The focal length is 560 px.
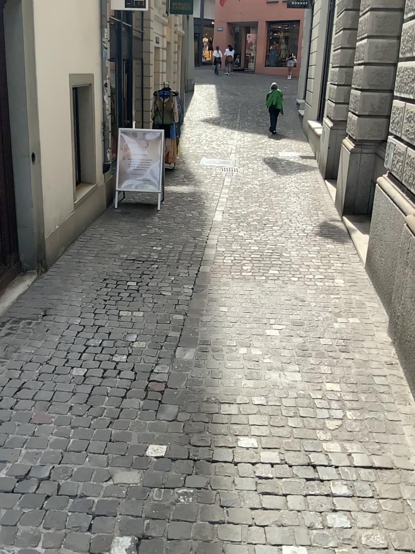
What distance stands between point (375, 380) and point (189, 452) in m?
1.33

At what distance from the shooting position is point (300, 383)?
11.2 ft

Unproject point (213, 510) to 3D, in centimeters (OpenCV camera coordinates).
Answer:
(2, 95, 236)

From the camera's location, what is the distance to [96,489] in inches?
96.4

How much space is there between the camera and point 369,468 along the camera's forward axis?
2.68 m

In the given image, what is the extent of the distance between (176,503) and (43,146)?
3.36 m

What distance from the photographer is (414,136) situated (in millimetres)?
3980

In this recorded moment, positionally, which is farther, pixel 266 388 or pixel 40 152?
pixel 40 152

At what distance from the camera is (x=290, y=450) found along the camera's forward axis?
2.79 metres

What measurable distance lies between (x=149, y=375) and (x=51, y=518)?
4.20 ft

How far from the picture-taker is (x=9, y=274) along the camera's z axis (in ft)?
15.5

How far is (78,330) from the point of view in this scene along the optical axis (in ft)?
13.1

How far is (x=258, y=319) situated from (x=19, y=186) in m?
2.24

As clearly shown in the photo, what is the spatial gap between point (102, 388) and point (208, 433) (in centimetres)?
73

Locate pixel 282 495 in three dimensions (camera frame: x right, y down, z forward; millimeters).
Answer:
(318, 928, 2469)

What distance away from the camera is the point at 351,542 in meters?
2.22

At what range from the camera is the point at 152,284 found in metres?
4.93

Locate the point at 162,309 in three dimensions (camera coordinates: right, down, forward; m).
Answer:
(-0.35, 0.25, 4.47)

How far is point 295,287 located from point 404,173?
1329mm
